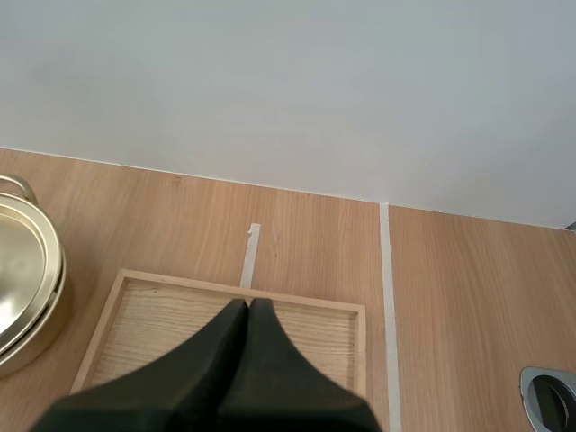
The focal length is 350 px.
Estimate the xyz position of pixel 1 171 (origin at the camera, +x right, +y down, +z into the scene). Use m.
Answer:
(-0.364, -0.061, 0.435)

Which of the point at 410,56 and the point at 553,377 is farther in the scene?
the point at 553,377

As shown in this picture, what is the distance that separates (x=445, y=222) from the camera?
46.4cm

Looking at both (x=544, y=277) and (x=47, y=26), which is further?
(x=544, y=277)

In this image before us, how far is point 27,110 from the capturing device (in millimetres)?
390

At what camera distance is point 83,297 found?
0.367m

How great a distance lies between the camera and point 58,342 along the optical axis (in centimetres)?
34.2

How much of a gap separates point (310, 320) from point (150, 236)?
0.688 ft

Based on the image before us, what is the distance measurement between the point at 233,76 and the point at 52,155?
0.296m

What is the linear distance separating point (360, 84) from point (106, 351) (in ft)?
1.145

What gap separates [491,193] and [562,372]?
210 millimetres

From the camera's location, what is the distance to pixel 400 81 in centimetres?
31.2

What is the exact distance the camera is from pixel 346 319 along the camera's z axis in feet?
1.225

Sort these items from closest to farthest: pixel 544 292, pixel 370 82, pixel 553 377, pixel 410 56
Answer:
pixel 410 56 < pixel 370 82 < pixel 553 377 < pixel 544 292

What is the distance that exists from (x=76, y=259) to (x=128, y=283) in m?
0.074

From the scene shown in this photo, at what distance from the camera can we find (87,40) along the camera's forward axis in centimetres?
30.6

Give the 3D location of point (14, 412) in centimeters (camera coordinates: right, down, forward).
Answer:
(-24.5, 17.2, 30.9)

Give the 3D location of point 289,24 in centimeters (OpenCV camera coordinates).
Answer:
(-0.1, -15.6, 27.7)

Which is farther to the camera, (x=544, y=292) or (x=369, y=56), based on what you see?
(x=544, y=292)

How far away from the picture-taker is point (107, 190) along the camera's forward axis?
0.438 m

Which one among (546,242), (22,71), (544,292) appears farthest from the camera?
(546,242)

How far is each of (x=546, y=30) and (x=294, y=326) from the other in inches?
13.13

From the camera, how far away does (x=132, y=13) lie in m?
0.281
